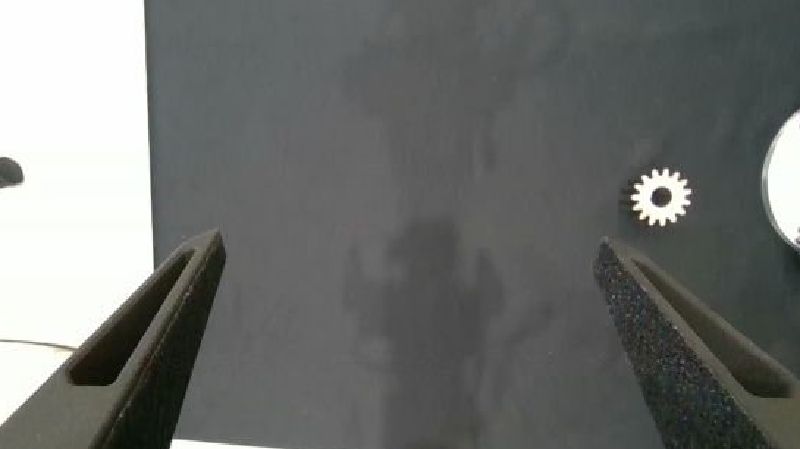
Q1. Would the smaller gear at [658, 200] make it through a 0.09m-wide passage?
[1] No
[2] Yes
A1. [2] Yes

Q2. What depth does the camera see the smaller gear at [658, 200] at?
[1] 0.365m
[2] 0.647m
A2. [1] 0.365m

